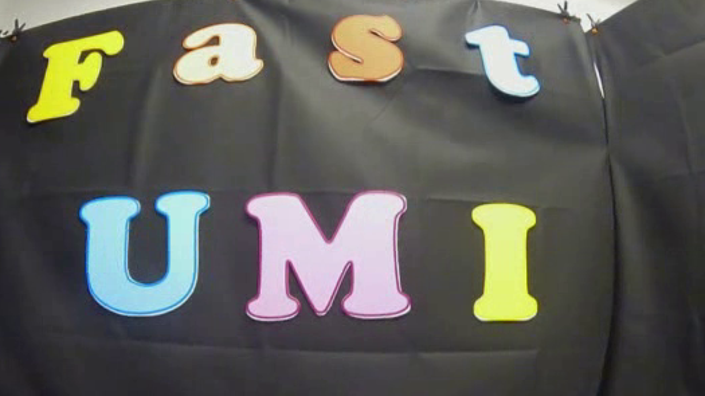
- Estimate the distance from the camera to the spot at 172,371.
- 825 millimetres.
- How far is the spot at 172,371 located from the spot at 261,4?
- 1160 millimetres.
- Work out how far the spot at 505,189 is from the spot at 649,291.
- 461 millimetres.
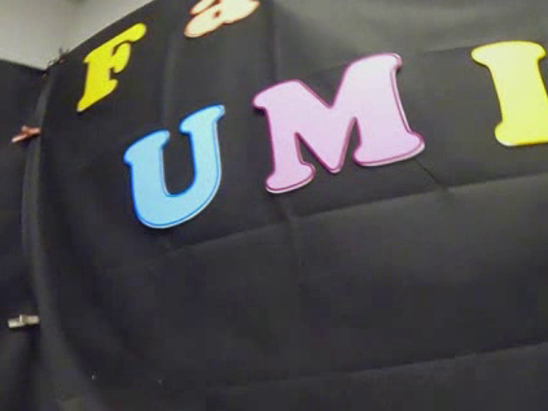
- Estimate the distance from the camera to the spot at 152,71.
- 1257 millimetres.
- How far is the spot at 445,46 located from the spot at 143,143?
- 811 millimetres.
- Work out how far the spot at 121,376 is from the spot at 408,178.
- 953 millimetres.
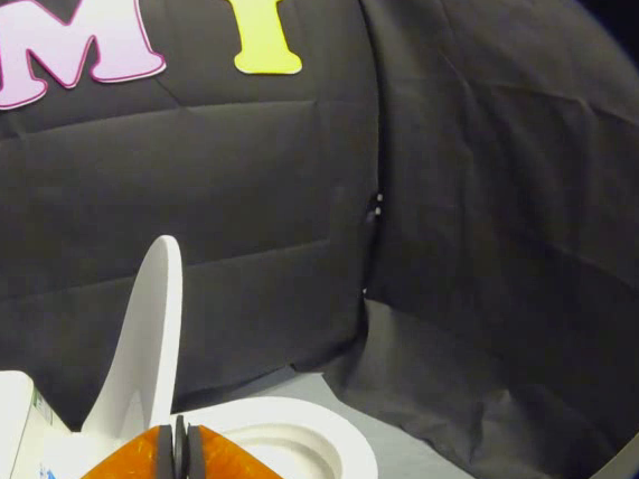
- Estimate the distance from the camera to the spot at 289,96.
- 777 millimetres.
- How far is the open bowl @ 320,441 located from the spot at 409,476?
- 581 millimetres.
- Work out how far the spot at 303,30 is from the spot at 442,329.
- 939 millimetres.
